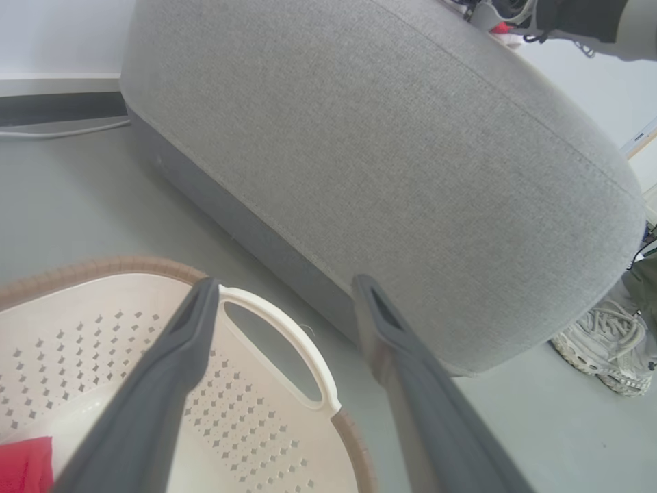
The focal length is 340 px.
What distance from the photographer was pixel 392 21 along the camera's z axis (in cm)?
27.7

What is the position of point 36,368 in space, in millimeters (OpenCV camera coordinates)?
(-184, 77, 184)

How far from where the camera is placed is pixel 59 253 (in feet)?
1.063

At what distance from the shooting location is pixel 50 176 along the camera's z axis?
384 mm

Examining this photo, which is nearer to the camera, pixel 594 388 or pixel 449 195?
pixel 449 195

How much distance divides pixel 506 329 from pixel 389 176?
0.560 feet

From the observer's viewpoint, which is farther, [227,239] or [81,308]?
[227,239]

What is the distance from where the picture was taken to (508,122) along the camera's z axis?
0.268m

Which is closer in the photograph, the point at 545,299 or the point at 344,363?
the point at 545,299

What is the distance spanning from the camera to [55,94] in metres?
0.434

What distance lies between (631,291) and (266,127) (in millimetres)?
1059

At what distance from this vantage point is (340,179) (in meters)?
0.309

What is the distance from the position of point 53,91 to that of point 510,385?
34.12 inches

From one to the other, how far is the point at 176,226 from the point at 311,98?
263 millimetres

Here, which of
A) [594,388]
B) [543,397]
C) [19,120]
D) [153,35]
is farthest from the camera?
[594,388]

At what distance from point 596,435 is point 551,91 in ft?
2.221

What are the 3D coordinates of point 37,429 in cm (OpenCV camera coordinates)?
(-21.3, 13.4, 20.9)

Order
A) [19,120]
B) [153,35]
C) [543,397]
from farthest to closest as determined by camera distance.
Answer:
[543,397], [19,120], [153,35]

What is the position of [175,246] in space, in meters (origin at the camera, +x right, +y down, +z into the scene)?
(-0.199, 0.000, 0.417)

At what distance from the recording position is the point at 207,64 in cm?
32.0

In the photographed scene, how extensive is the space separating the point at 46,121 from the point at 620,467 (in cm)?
112.3

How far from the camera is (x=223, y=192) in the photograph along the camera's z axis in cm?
37.2

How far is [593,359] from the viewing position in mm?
767
